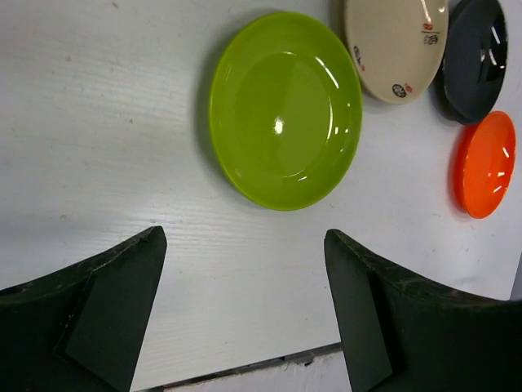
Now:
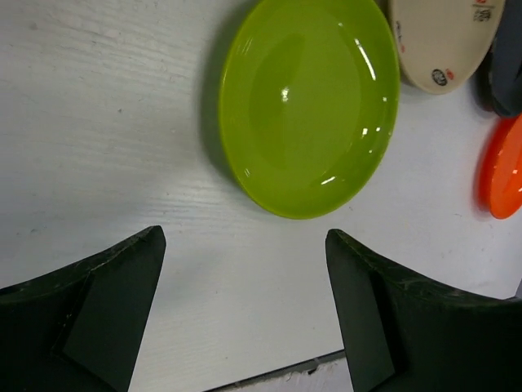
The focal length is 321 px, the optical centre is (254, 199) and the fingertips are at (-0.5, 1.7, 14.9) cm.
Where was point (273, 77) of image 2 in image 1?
[253, 92]
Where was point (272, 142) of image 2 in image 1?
[257, 144]
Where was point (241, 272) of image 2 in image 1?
[236, 260]
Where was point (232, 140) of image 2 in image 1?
[222, 142]
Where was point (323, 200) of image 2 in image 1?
[306, 193]
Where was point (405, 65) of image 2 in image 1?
[367, 82]
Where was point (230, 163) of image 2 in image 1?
[221, 162]
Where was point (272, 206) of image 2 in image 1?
[261, 200]
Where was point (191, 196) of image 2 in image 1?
[189, 192]
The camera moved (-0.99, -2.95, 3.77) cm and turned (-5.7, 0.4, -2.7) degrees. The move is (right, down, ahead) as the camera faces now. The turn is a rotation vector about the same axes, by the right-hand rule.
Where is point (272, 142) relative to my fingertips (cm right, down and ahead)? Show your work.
Match in image 1: (257, 144)
Lens distortion: small
With the camera's turn undone = (257, 144) rotated by (5.7, -0.4, 2.7) degrees = (258, 111)
Disparity in y = 111 − 142 = -31 px
Pixels from centre = 111 − 199 = -88 px
Depth = (focal length × move down − pixels from centre × move ahead) ÷ disparity = (321 × (-2.95) − (-88) × 3.77) ÷ (-31) = (-946.95 − (-331.76)) ÷ (-31) = -615.19 ÷ (-31) = 19.8 cm
Right of the camera = (x − centre x) × depth ÷ focal length = (272 − 254) × 19.8 ÷ 321 = 1.1 cm
Down from the camera = (y − centre y) × depth ÷ focal length = (142 − 199) × 19.8 ÷ 321 = -3.5 cm
From the fingertips = (right, down, depth) − fingertips = (1.1, -3.5, 19.8) − (-0.5, 1.7, 14.9) = (1.6, -5.2, 4.9) cm
Is that point where the fingertips would close? no
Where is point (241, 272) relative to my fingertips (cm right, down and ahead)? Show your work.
Match in image 1: (236, 260)
Lens distortion: small
With the camera's turn undone = (236, 260) rotated by (5.7, -0.4, 2.7) degrees = (232, 227)
Disparity in y = 227 − 272 = -45 px
Pixels from centre = 227 − 199 = 28 px
Depth = (focal length × move down − pixels from centre × move ahead) ÷ disparity = (321 × (-2.95) − 28 × 3.77) ÷ (-45) = (-946.95 − 105.56) ÷ (-45) = -1052.51 ÷ (-45) = 23.4 cm
Right of the camera = (x − centre x) × depth ÷ focal length = (241 − 254) × 23.4 ÷ 321 = -0.9 cm
Down from the camera = (y − centre y) × depth ÷ focal length = (272 − 199) × 23.4 ÷ 321 = 5.3 cm
From the fingertips = (right, down, depth) − fingertips = (-0.9, 5.3, 23.4) − (-0.5, 1.7, 14.9) = (-0.4, 3.6, 8.5) cm
Is that point where the fingertips would close? no
